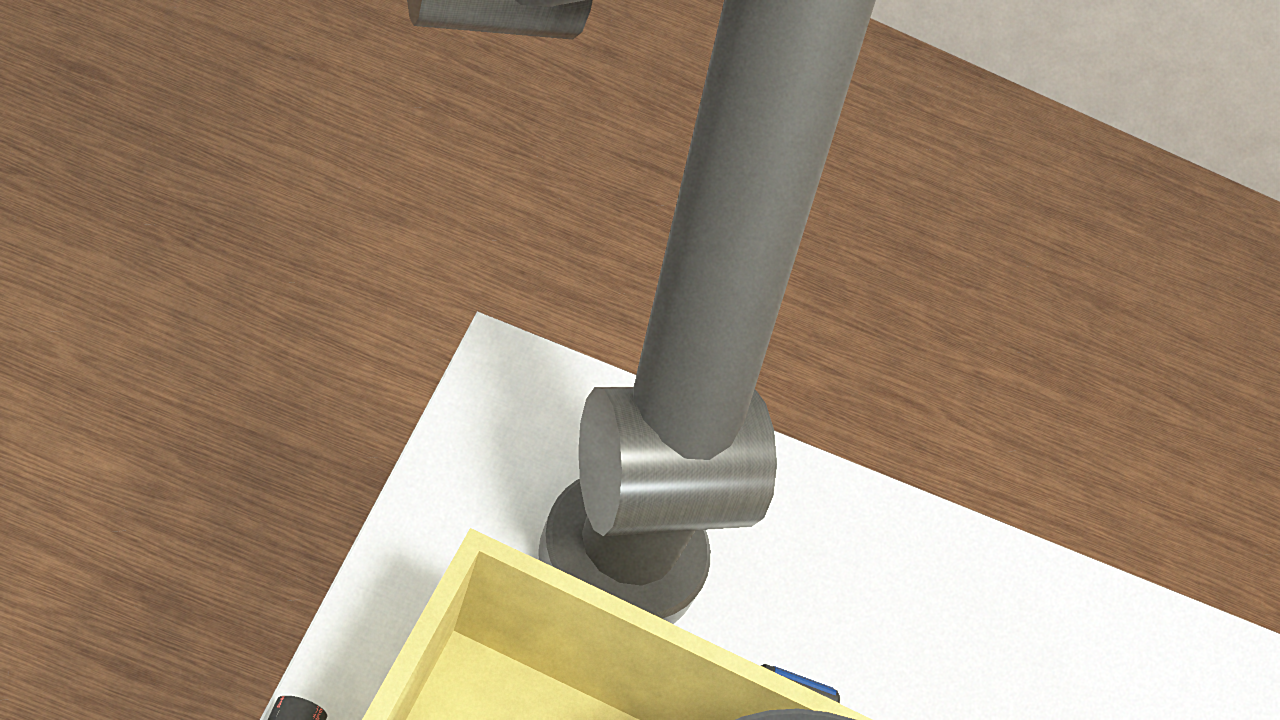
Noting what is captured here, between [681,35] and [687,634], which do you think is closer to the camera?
[687,634]

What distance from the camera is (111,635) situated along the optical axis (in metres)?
1.584

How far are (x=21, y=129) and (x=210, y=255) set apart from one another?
44.0 cm

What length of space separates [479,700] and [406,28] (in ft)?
6.756

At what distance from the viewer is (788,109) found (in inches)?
22.18

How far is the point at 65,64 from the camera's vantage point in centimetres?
220.3

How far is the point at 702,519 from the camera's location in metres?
0.715

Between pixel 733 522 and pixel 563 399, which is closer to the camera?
pixel 733 522

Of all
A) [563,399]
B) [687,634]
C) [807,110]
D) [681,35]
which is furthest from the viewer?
[681,35]

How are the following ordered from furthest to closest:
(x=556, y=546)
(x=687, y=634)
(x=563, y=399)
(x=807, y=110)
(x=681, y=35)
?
(x=681, y=35)
(x=563, y=399)
(x=556, y=546)
(x=687, y=634)
(x=807, y=110)

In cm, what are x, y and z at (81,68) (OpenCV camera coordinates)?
(-108.0, -56.4, 220.7)

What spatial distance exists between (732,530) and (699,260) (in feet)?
1.095

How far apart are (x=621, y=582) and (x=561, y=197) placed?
63.73 inches

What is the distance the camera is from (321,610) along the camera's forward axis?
0.770 meters

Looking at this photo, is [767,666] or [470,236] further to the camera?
[470,236]

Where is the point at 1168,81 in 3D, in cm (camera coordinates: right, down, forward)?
(134.7, -71.0, 290.7)

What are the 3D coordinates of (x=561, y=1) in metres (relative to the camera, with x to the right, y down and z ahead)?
(-0.046, -0.212, 0.674)

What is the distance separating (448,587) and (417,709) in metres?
0.121

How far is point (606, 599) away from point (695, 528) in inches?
3.00

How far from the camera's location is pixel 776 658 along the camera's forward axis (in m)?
0.837

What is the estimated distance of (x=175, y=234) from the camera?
2027 mm

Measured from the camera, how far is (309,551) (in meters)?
1.734

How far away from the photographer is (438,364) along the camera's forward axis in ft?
6.578
